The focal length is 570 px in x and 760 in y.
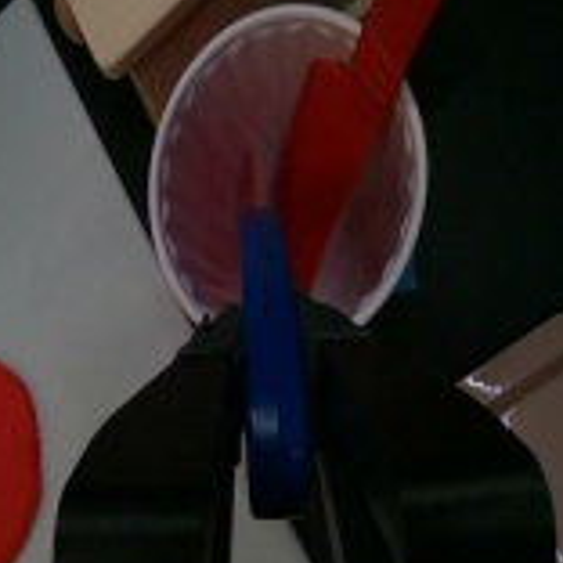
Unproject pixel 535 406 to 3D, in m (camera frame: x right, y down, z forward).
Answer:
(0.125, 0.046, 0.290)

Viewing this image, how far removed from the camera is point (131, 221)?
347mm

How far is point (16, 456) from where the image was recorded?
0.327 metres

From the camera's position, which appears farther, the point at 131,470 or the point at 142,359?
the point at 142,359

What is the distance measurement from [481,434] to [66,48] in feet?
1.224

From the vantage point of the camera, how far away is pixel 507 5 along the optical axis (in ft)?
1.096

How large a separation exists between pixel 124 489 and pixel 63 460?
28.2 cm

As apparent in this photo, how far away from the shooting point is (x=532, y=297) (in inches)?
11.87

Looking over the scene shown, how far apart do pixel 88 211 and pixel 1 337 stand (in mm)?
82

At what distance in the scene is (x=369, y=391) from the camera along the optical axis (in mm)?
96

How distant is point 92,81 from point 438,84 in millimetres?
223

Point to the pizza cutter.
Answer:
(265,377)

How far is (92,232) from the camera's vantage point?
0.351m

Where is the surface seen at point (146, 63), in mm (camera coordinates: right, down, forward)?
(-60, -73, 246)

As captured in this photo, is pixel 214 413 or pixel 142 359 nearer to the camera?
pixel 214 413

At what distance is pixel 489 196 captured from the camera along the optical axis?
31.6 centimetres

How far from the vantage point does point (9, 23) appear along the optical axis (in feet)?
1.286
